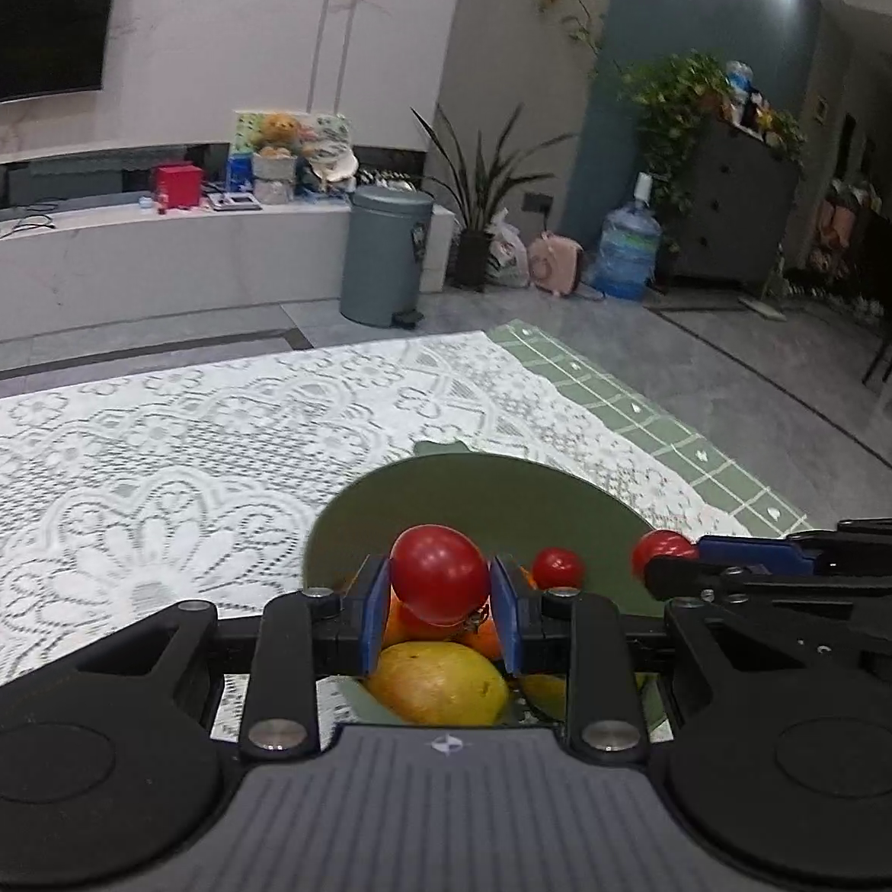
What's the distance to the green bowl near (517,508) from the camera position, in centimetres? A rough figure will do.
34 centimetres.
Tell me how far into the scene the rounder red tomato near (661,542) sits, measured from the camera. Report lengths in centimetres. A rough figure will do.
21 centimetres.
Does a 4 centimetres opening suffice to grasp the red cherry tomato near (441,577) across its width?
Yes.
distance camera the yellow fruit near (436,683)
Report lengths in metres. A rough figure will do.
0.23 metres.
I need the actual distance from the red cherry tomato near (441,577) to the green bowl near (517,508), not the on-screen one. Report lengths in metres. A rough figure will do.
0.21 metres.
